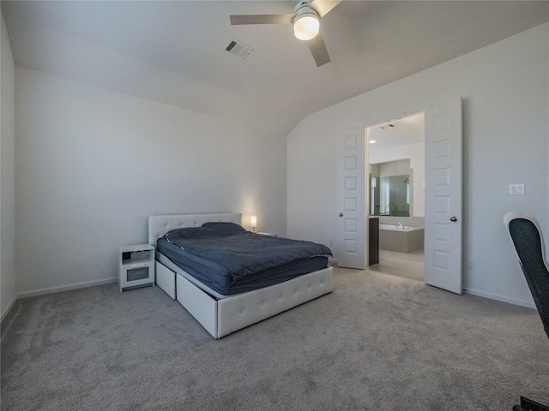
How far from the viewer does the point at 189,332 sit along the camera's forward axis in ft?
6.81

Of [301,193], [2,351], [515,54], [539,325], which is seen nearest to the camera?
[2,351]

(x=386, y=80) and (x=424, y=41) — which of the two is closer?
(x=424, y=41)

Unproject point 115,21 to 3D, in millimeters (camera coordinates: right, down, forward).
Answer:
(-1596, -1846, 2395)

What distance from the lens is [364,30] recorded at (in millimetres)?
2525

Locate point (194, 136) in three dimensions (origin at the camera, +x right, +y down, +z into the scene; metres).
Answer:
(-1.39, -1.20, 4.14)

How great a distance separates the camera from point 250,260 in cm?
221

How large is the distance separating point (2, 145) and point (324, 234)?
176 inches

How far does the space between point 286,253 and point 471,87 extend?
10.1 ft

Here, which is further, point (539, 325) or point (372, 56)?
point (372, 56)

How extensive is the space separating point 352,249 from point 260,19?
11.5 ft

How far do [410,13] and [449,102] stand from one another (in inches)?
51.0

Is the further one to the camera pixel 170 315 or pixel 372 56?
pixel 372 56

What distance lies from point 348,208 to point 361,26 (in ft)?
8.49

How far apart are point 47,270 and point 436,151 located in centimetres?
518

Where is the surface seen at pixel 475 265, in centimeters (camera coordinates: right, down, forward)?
(248, 73, 294)

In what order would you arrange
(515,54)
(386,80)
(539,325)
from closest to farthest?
(539,325), (515,54), (386,80)

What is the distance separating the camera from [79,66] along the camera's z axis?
115 inches

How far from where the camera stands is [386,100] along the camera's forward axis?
3771 millimetres

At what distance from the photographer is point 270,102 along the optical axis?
4316mm

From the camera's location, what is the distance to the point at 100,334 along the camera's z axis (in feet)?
6.70

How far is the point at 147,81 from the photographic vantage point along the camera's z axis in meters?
3.35

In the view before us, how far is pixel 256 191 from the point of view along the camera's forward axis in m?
5.02
